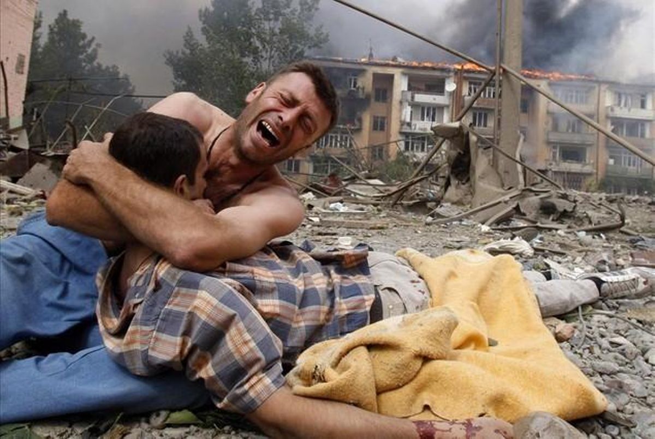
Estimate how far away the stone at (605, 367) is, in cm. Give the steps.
Edges: (591, 365), (619, 370)
Physical size ≈ 9.3 cm
Apparent size = √((619 − 591)² + (370 − 365)²) = 28 px
Focal length ≈ 570 px
Distance from the camera = focal length × physical size ÷ apparent size = 570 × 9.3 ÷ 28 = 189.3 cm
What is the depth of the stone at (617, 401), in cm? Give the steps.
Edges: (605, 397), (629, 398)
Physical size ≈ 7.1 cm
Apparent size = √((629 − 605)² + (398 − 397)²) = 24 px
Distance from the camera = focal length × physical size ÷ apparent size = 570 × 7.1 ÷ 24 = 168.6 cm
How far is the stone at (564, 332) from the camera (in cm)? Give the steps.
Edges: (553, 332), (575, 332)
Physical size ≈ 8.1 cm
Apparent size = 575 − 553 = 22 px
Distance from the camera = focal length × physical size ÷ apparent size = 570 × 8.1 ÷ 22 = 209.9 cm
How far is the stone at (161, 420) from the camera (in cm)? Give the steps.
Edges: (149, 418), (168, 418)
Physical size ≈ 5.0 cm
Apparent size = 168 − 149 = 19 px
Distance from the camera = focal length × physical size ÷ apparent size = 570 × 5.0 ÷ 19 = 150.0 cm
